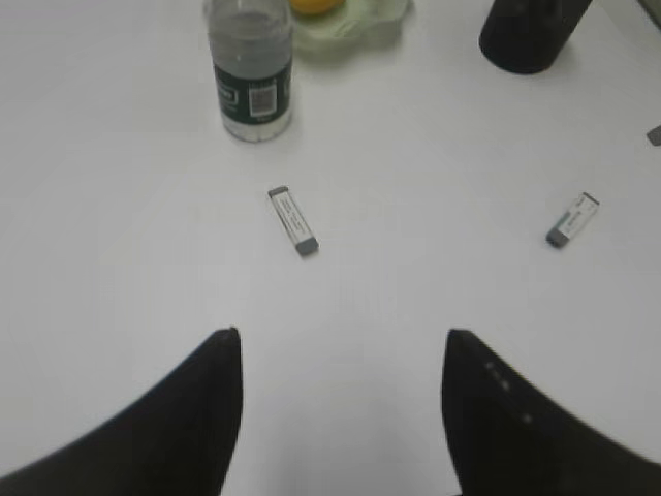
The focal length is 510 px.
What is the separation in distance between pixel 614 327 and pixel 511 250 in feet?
0.292

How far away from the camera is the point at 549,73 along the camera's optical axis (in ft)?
1.624

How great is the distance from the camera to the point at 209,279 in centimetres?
36.6

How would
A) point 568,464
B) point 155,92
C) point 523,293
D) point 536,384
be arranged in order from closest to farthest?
point 568,464
point 536,384
point 523,293
point 155,92

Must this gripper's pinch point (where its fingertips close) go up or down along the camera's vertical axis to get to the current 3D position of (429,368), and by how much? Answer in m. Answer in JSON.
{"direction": "down", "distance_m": 0.063}

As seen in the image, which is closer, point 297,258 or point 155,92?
point 297,258

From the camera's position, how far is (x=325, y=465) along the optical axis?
1.035 feet

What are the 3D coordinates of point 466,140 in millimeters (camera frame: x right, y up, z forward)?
(119, 79, 447)

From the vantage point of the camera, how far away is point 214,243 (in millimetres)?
380

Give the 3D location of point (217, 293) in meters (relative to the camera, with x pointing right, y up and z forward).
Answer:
(-0.081, -0.046, 0.362)

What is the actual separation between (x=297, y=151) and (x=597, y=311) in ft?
0.862

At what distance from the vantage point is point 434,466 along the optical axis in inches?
12.63

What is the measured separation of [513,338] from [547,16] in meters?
0.274

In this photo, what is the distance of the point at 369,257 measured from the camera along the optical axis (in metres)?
0.385

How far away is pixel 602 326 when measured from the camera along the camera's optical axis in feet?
1.232

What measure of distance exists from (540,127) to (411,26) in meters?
0.164

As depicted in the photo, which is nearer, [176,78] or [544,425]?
[544,425]

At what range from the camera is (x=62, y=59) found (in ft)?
1.493

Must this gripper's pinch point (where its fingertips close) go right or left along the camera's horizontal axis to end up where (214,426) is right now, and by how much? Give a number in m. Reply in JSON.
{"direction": "left", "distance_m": 0.024}

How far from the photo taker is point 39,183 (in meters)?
0.393

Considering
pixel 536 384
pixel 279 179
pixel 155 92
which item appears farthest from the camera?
pixel 155 92

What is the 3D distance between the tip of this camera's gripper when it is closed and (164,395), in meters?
0.045

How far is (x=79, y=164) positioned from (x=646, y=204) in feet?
1.525

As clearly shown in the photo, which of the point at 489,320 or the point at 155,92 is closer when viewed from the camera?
the point at 489,320

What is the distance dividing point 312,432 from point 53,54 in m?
0.393

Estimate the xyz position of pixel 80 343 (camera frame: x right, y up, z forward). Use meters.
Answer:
(-0.165, -0.075, 0.338)

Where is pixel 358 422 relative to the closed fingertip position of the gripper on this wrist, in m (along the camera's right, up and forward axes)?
(0.016, -0.092, 0.209)
